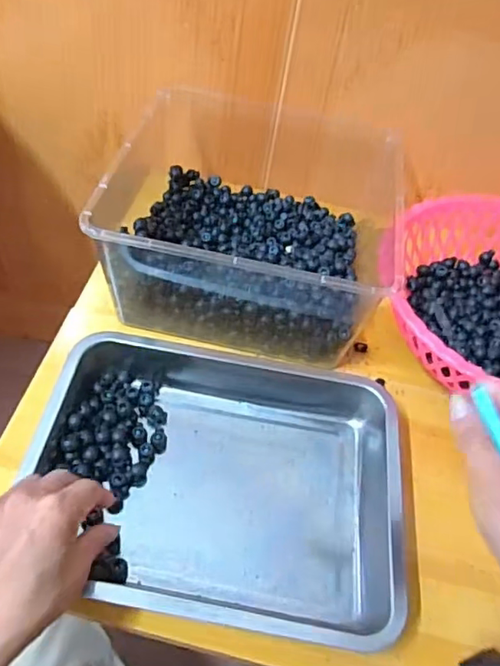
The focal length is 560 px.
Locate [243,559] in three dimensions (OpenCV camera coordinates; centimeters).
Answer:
(-0.6, 19.0, 47.1)

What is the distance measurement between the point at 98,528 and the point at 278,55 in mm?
566

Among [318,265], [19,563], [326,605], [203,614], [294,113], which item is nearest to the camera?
[19,563]

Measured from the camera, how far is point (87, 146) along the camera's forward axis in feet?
2.659

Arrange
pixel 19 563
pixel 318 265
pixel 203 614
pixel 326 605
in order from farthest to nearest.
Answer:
pixel 318 265
pixel 326 605
pixel 203 614
pixel 19 563

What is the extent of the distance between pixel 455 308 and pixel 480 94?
261 mm

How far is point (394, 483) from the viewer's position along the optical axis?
0.483 metres

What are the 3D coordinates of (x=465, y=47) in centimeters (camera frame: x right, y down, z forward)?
(24.0, -32.0, 65.3)

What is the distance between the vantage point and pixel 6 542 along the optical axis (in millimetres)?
350

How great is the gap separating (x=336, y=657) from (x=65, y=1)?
0.755 meters

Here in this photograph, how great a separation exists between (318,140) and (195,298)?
0.311 meters

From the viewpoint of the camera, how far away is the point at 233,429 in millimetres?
553

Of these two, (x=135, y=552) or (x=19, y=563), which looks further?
(x=135, y=552)

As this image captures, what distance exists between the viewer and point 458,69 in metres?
0.669

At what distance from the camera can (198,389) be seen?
582 mm

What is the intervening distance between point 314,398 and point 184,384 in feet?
0.438

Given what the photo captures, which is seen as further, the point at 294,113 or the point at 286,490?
the point at 294,113

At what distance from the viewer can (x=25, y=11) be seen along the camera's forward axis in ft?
2.276

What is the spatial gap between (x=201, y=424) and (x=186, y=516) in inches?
3.70

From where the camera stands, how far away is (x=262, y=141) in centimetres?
75.9

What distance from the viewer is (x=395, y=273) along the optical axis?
2.142 feet

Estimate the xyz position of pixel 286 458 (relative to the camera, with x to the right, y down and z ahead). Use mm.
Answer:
(34, 120, 541)

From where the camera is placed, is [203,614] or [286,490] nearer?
[203,614]
